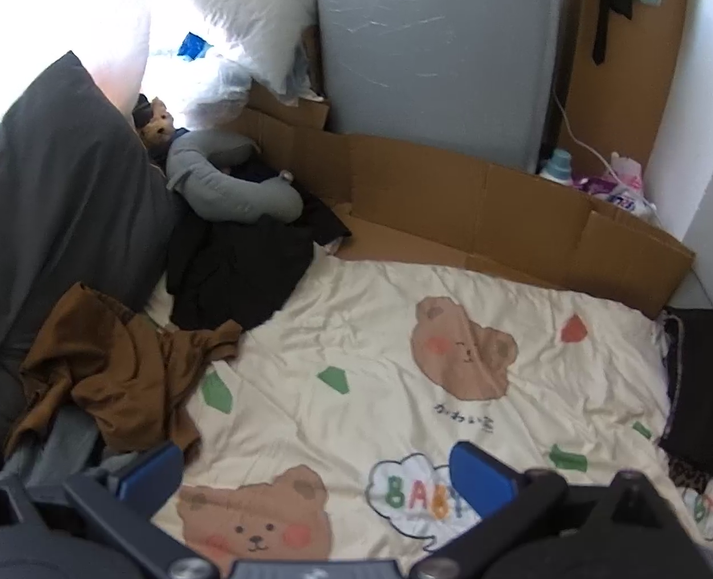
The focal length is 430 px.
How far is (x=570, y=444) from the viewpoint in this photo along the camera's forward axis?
57.2 centimetres

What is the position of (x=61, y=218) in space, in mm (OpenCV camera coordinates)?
(-451, -128, 538)

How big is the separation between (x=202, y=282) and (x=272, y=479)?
1.224 ft

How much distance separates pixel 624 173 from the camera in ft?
2.606

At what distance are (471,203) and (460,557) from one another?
82.9 centimetres

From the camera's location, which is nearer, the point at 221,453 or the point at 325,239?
the point at 221,453

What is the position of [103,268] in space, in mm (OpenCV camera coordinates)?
(-425, -48, 629)

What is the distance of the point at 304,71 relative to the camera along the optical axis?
77.3 centimetres

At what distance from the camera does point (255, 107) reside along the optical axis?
0.835 m

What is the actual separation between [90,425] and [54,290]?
0.737 ft

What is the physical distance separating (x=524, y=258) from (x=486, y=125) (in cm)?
28.2

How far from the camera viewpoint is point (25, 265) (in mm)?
497

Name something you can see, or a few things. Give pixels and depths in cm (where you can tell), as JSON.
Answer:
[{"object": "crumpled brown garment", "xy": [119, 366], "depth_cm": 58.0}, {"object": "grey cabinet", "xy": [433, 41], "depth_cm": 67.2}, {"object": "cream bedsheet", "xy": [365, 343], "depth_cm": 70.9}, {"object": "small plush bear", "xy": [157, 121], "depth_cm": 73.4}, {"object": "grey duvet", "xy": [5, 241], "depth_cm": 47.0}, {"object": "folded black garment", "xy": [712, 383]}]

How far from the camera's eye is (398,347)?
0.703 m

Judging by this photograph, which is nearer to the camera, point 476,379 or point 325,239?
point 476,379

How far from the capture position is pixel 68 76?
1.757 ft

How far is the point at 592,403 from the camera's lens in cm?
61.6

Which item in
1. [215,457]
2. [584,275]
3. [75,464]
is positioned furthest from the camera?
[584,275]
